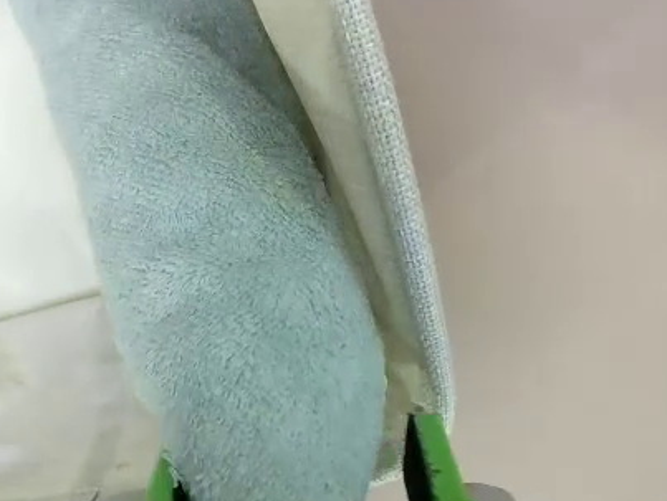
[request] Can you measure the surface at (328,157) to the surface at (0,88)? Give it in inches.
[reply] Approx. 6.5 inches.
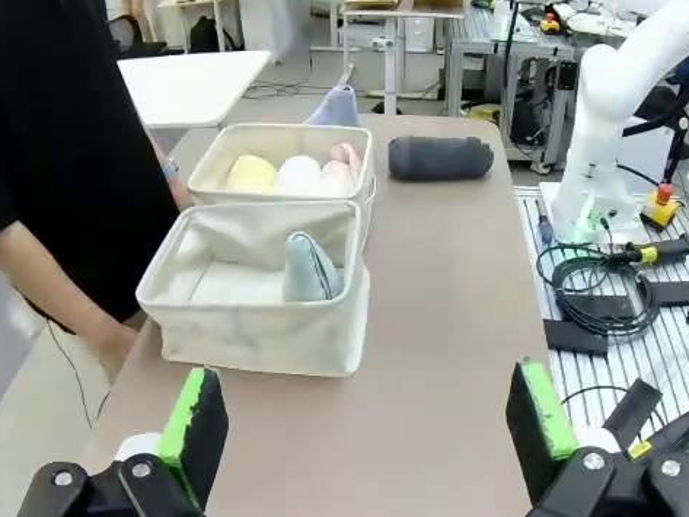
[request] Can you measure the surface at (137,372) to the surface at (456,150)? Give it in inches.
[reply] Approx. 27.5 inches.
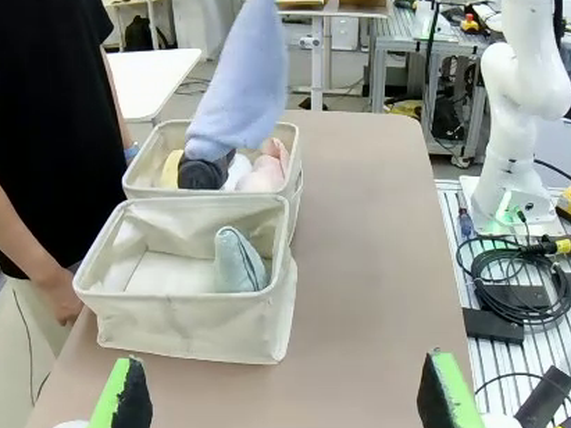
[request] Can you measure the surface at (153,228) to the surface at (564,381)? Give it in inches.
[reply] Approx. 29.9 inches.
